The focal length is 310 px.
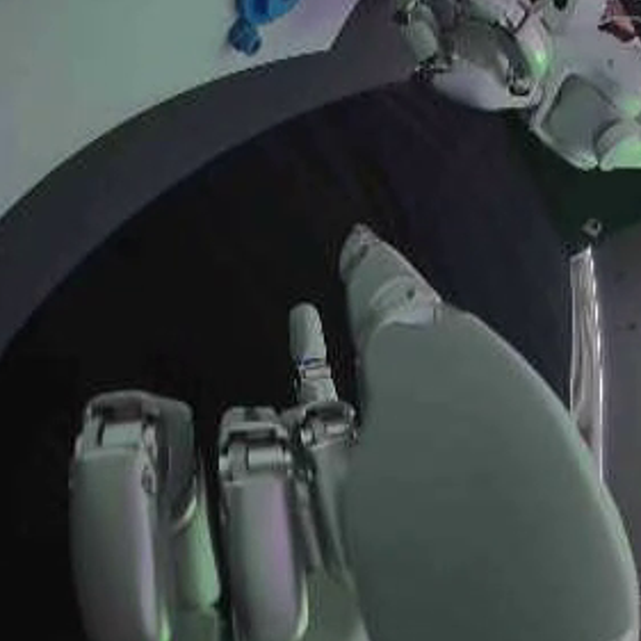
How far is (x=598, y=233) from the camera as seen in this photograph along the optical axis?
1702mm

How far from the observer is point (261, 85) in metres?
0.311

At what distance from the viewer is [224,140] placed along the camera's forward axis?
0.337m

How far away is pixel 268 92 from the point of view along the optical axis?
13.00 inches

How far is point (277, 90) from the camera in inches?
13.49

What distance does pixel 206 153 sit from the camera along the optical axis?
0.328 meters

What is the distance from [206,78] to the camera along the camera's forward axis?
0.226 meters
